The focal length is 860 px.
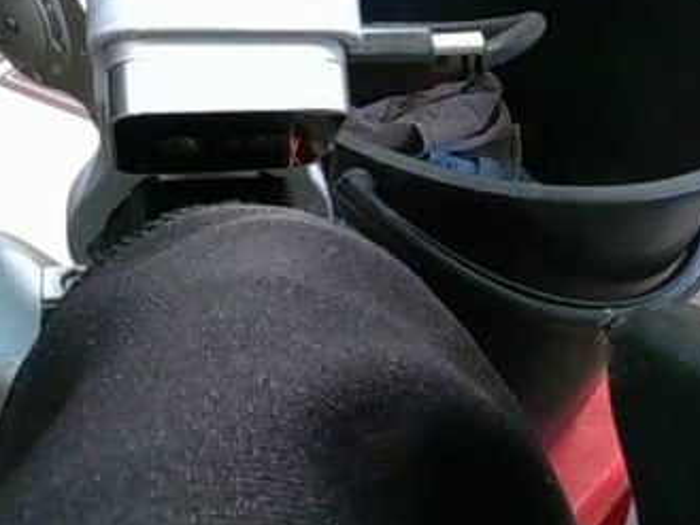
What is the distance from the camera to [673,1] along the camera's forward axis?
0.486m

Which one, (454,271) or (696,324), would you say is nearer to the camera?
(696,324)

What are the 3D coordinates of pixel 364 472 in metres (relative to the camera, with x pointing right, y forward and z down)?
(0.001, 0.077, 0.019)

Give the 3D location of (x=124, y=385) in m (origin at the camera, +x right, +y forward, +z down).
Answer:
(-0.022, 0.083, 0.012)

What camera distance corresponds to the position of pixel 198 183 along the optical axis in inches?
7.57

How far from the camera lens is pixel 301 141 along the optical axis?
0.547 feet

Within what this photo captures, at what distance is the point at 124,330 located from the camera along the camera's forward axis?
9.2 centimetres

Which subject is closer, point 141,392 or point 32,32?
point 141,392

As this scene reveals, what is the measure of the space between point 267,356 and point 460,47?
0.348 ft

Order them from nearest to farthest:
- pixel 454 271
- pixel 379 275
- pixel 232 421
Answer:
pixel 232 421, pixel 379 275, pixel 454 271

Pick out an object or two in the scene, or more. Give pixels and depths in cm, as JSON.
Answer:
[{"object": "cloth", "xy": [267, 481], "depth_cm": 7.2}]

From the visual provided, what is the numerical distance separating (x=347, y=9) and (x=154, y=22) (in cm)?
3.4

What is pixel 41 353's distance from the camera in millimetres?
105

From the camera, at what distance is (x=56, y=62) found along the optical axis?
24.3 centimetres

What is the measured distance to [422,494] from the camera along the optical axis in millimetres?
80

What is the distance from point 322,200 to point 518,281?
18.5 cm

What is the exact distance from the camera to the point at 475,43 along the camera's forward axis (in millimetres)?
172
